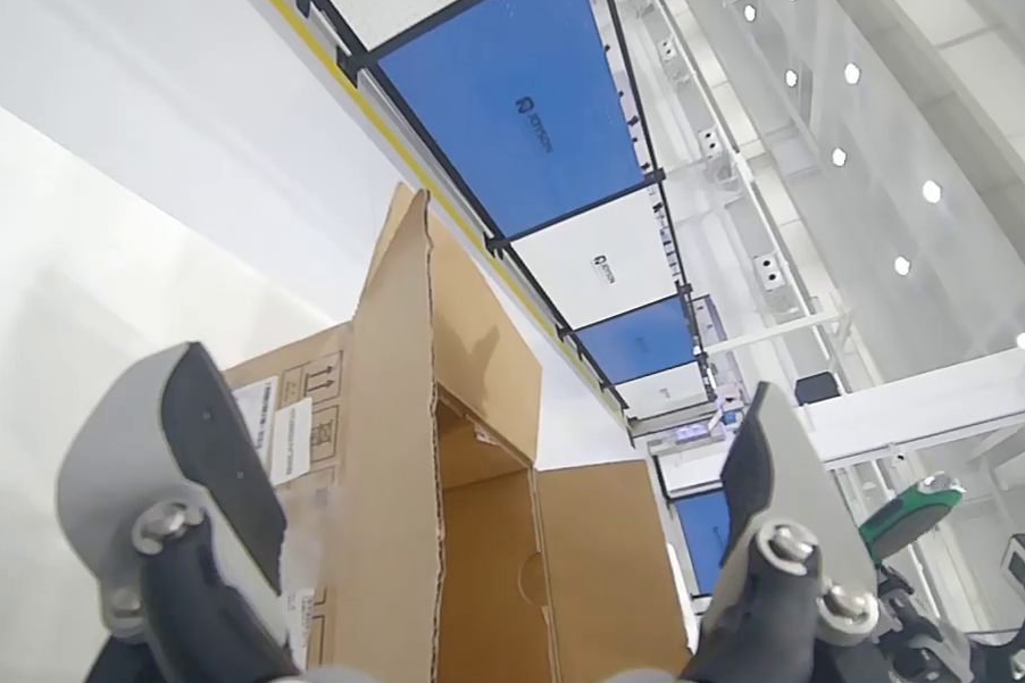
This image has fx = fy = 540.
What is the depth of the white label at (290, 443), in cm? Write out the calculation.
Physical size ≈ 4.8 cm
Endpoints: (288, 479), (293, 403)
Size in the image = √((293 - 288)² + (479 - 403)²) = 76 px
Distance = focal length × physical size / size in the image = 540 × 4.8 / 76 = 34.1 cm
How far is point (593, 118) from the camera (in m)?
2.714
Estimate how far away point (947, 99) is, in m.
5.097
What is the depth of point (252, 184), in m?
1.558
